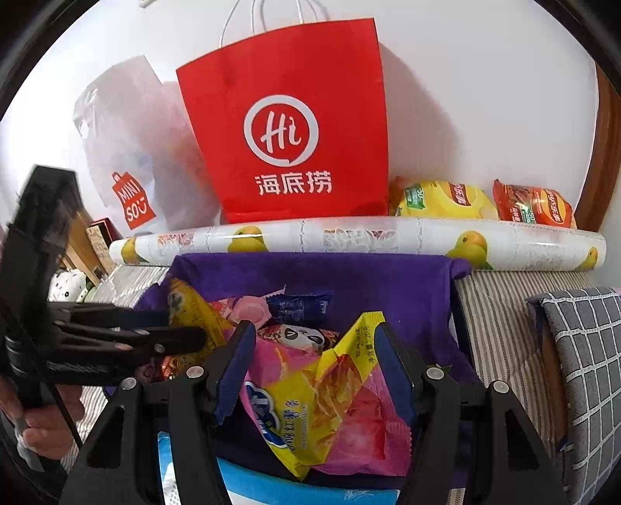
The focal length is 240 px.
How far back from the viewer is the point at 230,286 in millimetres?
275

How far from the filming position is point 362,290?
0.24 meters

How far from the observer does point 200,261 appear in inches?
11.14

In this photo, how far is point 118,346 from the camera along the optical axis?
84mm

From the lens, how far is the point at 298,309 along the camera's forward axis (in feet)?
0.60

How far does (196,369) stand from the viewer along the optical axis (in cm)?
7.5

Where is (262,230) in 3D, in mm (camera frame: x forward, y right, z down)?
(258, -59, -37)

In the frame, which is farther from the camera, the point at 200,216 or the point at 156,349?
the point at 200,216

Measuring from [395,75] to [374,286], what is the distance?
0.28m

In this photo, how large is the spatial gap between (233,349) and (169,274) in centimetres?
22.7

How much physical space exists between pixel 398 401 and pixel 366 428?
0.04 m

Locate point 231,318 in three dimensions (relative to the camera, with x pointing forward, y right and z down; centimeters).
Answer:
(20.0, -7.5, 4.8)

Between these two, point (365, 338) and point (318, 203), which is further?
point (318, 203)

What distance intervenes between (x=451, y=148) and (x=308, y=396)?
37.2cm

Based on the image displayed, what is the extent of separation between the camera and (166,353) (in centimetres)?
11.7

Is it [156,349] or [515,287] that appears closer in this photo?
[156,349]

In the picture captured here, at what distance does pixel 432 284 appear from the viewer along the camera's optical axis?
0.21 metres
